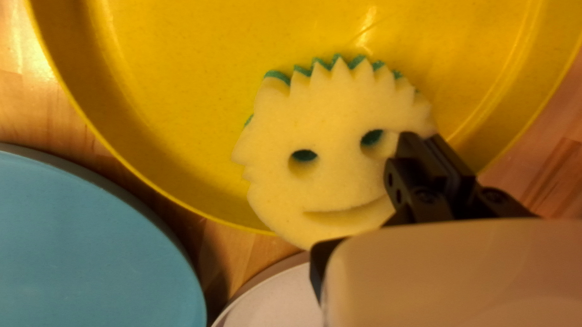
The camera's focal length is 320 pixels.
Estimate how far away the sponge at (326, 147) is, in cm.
16.0
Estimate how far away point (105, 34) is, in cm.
15.5
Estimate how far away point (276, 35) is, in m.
0.163
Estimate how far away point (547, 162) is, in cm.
21.7
